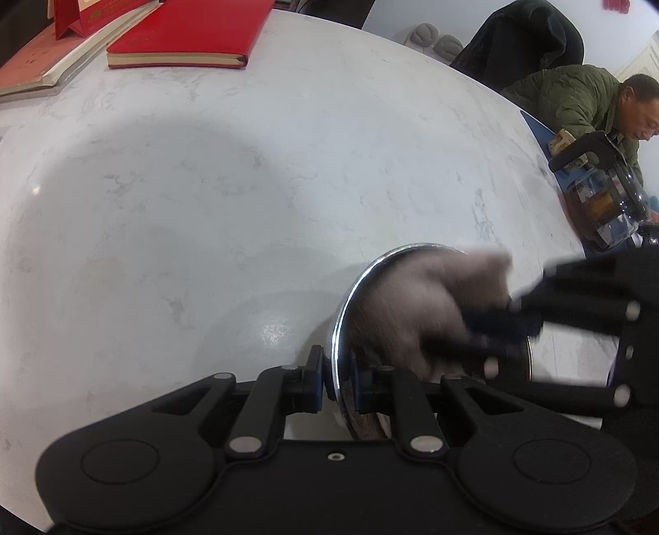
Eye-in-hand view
### Let me know the depth of the bowl at (x=341, y=324). [millimeters] Answer in a sentence.
The bowl at (x=341, y=324) appears at a camera distance of 140 mm.

### Let me know the depth of the white marble table at (x=205, y=205). [millimeters] Answer in a sentence.
The white marble table at (x=205, y=205) appears at a camera distance of 199 mm.

### Let me know the depth of pixel (x=186, y=286). [millimeters] Answer in a sentence.
Pixel (x=186, y=286) appears at a camera distance of 176 mm.

### Let me know the depth of pixel (x=417, y=315). [millimeters] Answer in a sentence.
Pixel (x=417, y=315) appears at a camera distance of 148 mm.

### Let me know the depth of pixel (x=103, y=318). [millimeters] Answer in a sentence.
Pixel (x=103, y=318) appears at a camera distance of 150 mm.

